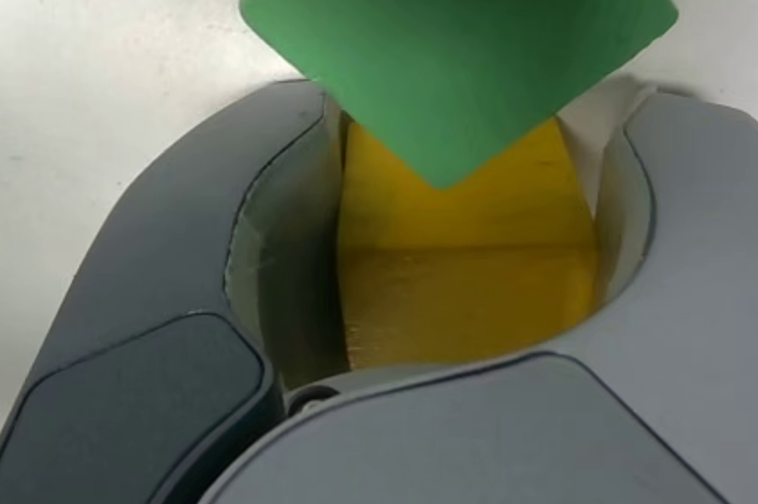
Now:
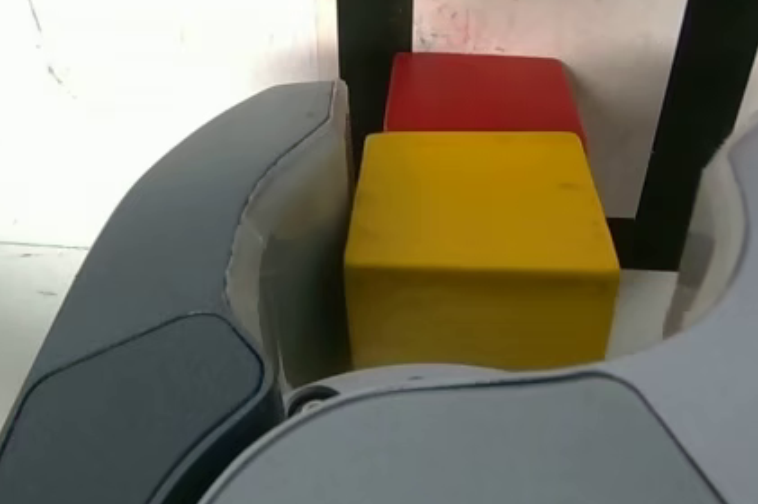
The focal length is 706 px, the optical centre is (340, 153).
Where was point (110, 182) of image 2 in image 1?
out of view
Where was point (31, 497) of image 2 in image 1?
on the gripper
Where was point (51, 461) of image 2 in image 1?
on the gripper
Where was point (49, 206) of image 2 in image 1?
out of view
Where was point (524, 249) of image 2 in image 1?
moved
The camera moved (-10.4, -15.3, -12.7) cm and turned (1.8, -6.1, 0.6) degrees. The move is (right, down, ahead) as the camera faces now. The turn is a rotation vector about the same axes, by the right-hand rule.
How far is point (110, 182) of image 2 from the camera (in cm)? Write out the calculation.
Match in image 1: out of view, so can't triangulate
Depth by eye ≈ 20.5 cm
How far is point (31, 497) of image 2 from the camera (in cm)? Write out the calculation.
Match in image 1: it moves with the camera, so can't triangulate
Depth by eye ≈ 6.0 cm
